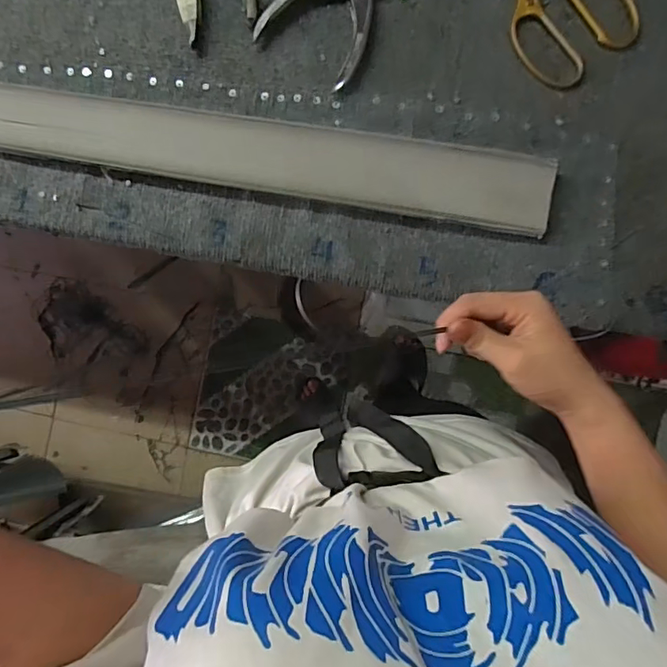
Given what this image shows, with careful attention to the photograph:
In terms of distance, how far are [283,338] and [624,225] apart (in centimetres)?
97.5

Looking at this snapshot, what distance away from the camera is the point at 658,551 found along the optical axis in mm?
360

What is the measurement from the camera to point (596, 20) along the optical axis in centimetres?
47.2

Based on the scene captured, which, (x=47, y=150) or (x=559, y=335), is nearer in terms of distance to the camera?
(x=559, y=335)

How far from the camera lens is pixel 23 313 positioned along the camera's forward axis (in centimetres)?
133.9

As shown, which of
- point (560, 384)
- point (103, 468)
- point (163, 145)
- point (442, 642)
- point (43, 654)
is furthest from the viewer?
point (103, 468)

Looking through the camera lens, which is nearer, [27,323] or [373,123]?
[373,123]

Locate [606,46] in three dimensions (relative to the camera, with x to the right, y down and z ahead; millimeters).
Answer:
(235, -252, 471)

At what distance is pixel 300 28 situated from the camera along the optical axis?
47.2 cm

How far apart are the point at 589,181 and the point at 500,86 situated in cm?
11.5

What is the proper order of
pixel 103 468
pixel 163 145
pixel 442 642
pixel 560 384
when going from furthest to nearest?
pixel 103 468
pixel 163 145
pixel 560 384
pixel 442 642

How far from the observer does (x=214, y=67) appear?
468mm

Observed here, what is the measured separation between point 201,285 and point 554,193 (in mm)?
1053

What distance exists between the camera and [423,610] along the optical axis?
23.2 centimetres

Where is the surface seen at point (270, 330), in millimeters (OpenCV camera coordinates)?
(-179, -9, 1354)

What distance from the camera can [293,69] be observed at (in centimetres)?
47.1

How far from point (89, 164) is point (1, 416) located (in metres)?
1.122

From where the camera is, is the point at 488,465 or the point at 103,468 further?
the point at 103,468

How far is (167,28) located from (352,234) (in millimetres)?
266

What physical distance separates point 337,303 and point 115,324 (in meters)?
0.621

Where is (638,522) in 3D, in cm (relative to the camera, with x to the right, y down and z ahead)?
(20.6, 13.0, 36.6)

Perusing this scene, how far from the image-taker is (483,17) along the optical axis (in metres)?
0.469

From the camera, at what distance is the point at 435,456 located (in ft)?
1.347
